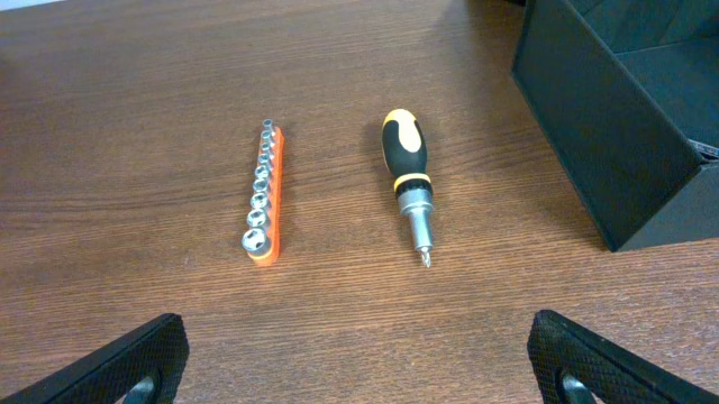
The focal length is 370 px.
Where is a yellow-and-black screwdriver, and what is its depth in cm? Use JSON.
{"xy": [402, 139], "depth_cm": 24.9}
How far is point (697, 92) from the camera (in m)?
0.276
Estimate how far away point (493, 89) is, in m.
0.308
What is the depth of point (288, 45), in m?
0.386
